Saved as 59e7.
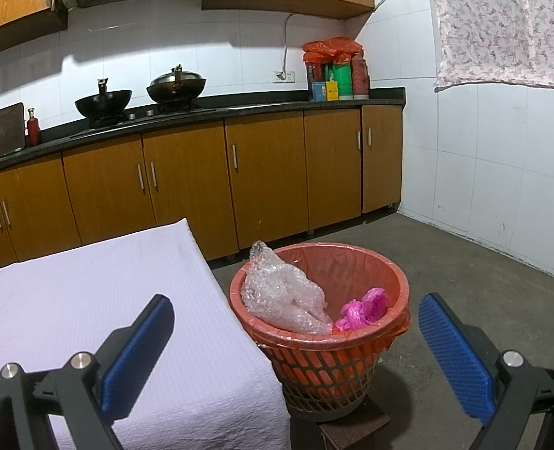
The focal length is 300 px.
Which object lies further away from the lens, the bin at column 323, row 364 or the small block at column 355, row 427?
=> The small block
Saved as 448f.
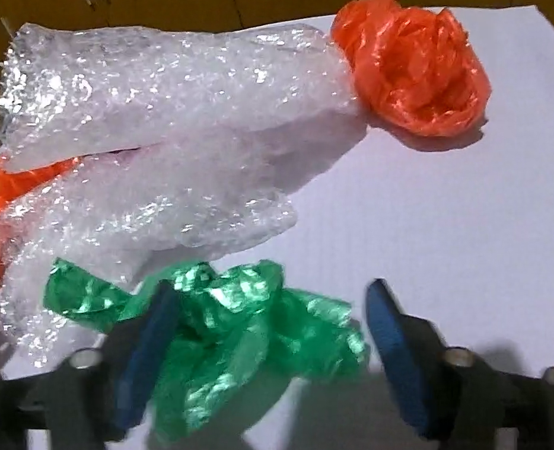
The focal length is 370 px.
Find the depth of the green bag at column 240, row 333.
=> 11.3 centimeters
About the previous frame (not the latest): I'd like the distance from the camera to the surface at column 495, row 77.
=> 106.1 centimeters
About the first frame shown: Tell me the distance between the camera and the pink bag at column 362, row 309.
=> 48.0 centimeters
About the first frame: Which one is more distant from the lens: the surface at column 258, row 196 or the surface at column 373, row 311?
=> The surface at column 258, row 196
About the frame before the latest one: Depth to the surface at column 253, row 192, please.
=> 142.1 centimeters
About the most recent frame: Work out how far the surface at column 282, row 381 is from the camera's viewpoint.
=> 12.7 centimeters
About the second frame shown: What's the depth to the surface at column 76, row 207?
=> 15.8 centimeters
